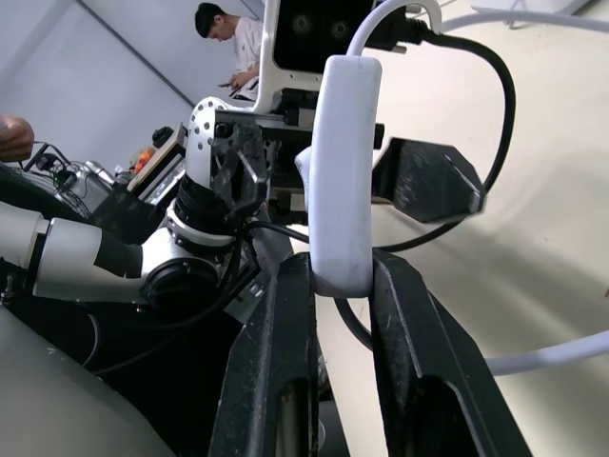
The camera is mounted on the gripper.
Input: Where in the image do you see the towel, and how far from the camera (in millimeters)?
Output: Not in the image.
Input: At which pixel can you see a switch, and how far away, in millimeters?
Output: 340,171, 86mm
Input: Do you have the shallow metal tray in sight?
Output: No.
